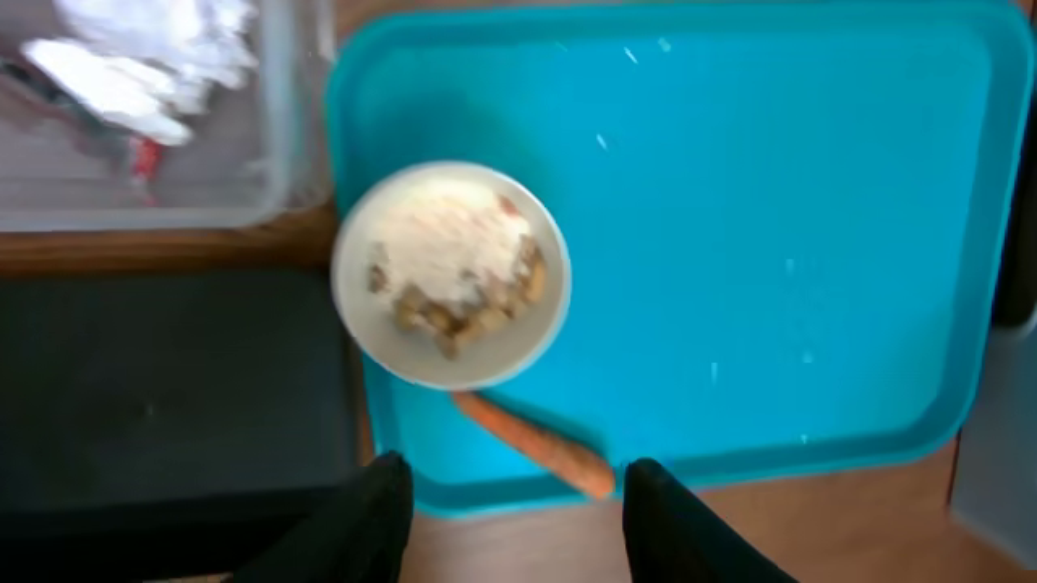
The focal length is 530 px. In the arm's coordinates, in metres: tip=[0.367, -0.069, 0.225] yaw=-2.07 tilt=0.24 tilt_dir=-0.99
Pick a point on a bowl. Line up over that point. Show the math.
Bowl: pixel (451, 276)
Where the gripper would land: (476, 264)
Error right in the picture ~ -0.014 m
Error up in the picture ~ -0.008 m
Picture right, in the arm's axes = (cos(yaw), sin(yaw)) = (cos(-2.07), sin(-2.07)) = (-0.479, -0.878)
Picture up, in the arm's axes = (-sin(yaw), cos(yaw)) = (0.878, -0.479)
Move = error right * picture right + error up * picture up = -0.014 * (-0.479, -0.878) + (-0.008) * (0.878, -0.479) = (0.000, 0.016) m
Goal = tip + move = (0.367, -0.069) + (0.000, 0.016) = (0.367, -0.053) m
Length of the move = sqrt(0.000**2 + 0.016**2) = 0.016 m
Lined up before the move (within 0.02 m)? 0.016 < 0.02, so yes
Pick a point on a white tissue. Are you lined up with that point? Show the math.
White tissue: pixel (166, 60)
Where the gripper would land: (476, 264)
Error right in the picture ~ -0.143 m
Error up in the picture ~ 0.099 m
Picture right, in the arm's axes = (cos(yaw), sin(yaw)) = (cos(-2.07), sin(-2.07)) = (-0.479, -0.878)
Picture up, in the arm's axes = (-sin(yaw), cos(yaw)) = (0.878, -0.479)
Move = error right * picture right + error up * picture up = -0.143 * (-0.479, -0.878) + 0.099 * (0.878, -0.479) = (0.155, 0.078) m
Goal = tip + move = (0.367, -0.069) + (0.155, 0.078) = (0.522, 0.009) m
Length of the move = sqrt(0.155**2 + 0.078**2) = 0.174 m
Lined up (within 0.02 m)? 0.174 >= 0.02, so no
